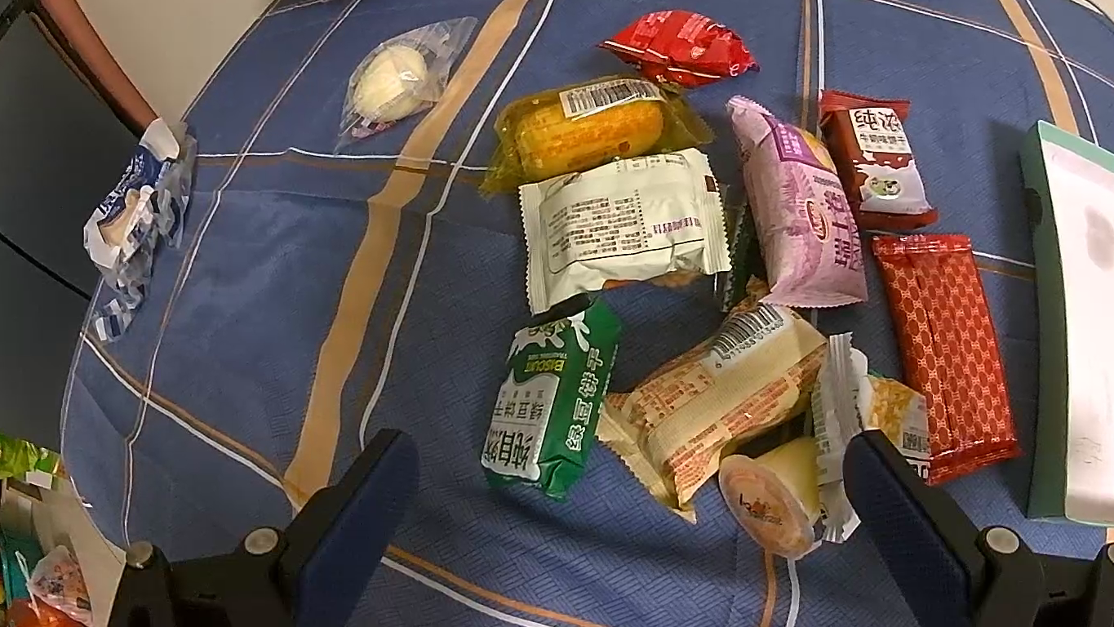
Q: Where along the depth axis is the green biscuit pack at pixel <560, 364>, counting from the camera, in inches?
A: 6.8 in
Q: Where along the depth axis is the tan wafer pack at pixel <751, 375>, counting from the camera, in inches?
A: 6.7 in
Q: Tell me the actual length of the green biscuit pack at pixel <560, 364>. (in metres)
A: 0.062 m
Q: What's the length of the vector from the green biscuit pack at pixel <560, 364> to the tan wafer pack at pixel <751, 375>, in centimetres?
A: 6.7 cm
